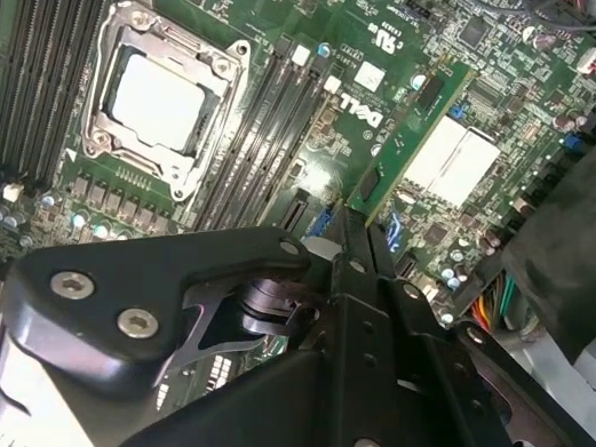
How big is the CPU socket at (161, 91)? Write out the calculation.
Physical span ≈ 8.2 cm
Endpoints: (135, 166), (183, 30)
Apparent span = √((183 - 135)² + (166 - 30)²) = 144 px
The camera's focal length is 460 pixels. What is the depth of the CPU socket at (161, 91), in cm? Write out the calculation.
Distance = focal length · physical span / apparent span = 460 · 8.2 / 144 = 26.2 cm
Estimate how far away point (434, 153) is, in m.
0.26
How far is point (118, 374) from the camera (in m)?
0.07
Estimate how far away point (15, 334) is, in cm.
7.1
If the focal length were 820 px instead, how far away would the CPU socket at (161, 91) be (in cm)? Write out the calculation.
Distance = focal length · physical span / apparent span = 820 · 8.2 / 144 = 46.7 cm
